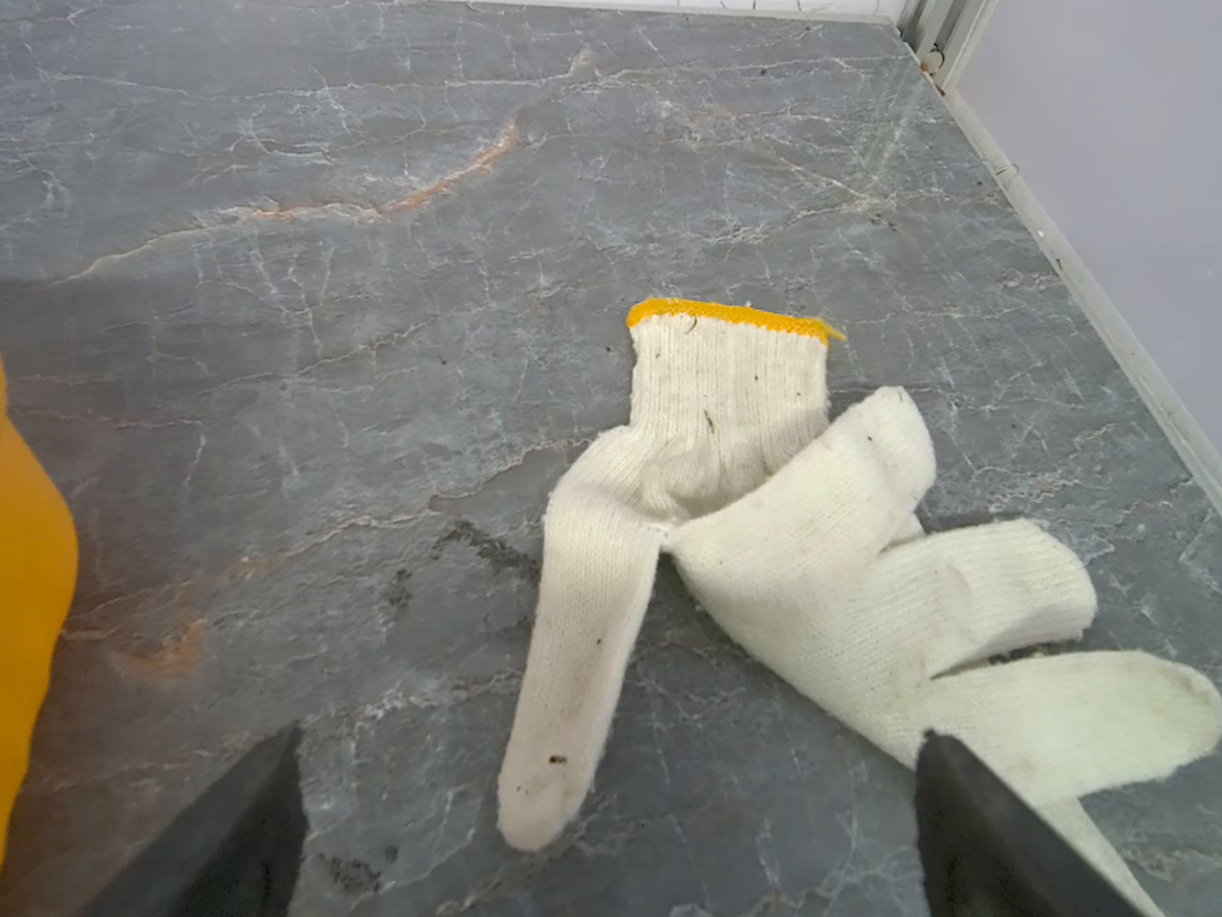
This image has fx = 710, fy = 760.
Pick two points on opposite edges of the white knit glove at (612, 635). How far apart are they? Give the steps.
Actual span ~ 15.9 cm
Opposite edges: (520, 848), (753, 311)
Span in pixels = sqrt((753 - 520)**2 + (848 - 311)**2) = 585 px
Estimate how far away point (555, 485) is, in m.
0.21
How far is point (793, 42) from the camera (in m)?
0.37
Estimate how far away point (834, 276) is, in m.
0.27
